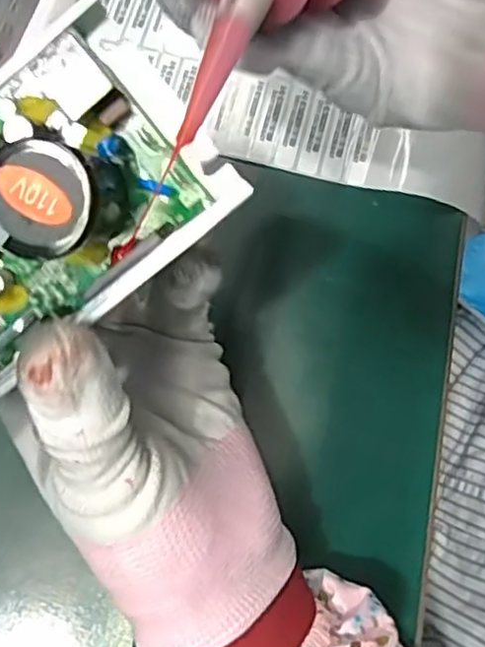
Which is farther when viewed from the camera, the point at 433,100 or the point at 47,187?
the point at 433,100

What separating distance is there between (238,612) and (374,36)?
189mm

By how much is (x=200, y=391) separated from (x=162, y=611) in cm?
7.2

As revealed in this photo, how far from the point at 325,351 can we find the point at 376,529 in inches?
3.07

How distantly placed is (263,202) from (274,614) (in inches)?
7.27

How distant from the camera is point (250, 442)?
242 mm

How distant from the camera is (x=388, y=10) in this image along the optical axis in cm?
21.9

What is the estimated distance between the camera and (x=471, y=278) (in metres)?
0.490

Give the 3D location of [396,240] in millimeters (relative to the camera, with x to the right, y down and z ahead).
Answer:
(74, -40, 326)

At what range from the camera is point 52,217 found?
0.155 metres

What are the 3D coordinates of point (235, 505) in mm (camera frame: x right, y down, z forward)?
(-3, 58, 222)

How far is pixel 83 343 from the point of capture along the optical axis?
154 millimetres

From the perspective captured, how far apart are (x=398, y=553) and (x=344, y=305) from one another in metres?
0.108

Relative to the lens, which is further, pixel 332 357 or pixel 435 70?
pixel 332 357

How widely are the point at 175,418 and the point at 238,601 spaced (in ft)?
0.198

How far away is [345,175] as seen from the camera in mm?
332

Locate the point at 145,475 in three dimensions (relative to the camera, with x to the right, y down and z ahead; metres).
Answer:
(-0.028, 0.043, 0.193)

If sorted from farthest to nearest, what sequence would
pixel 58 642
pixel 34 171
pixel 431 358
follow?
pixel 431 358, pixel 58 642, pixel 34 171

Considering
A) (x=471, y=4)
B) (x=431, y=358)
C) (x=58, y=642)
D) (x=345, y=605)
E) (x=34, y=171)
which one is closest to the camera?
(x=34, y=171)

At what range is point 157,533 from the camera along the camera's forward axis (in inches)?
7.82

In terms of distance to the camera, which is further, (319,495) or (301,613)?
(319,495)

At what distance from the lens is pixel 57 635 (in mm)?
283

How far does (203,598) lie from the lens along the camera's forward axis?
212 mm
